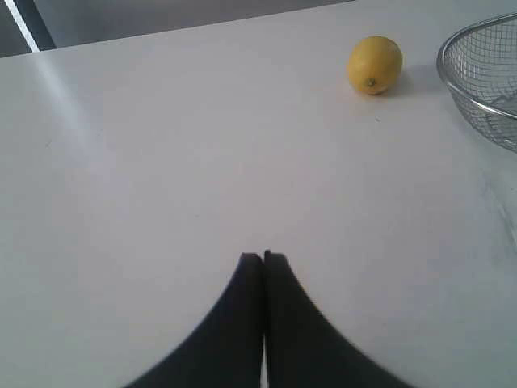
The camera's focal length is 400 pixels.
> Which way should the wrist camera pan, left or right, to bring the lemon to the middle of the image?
right
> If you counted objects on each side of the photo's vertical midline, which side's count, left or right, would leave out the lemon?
left
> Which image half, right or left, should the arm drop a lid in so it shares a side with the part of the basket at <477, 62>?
right
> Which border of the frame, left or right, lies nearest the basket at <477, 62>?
right
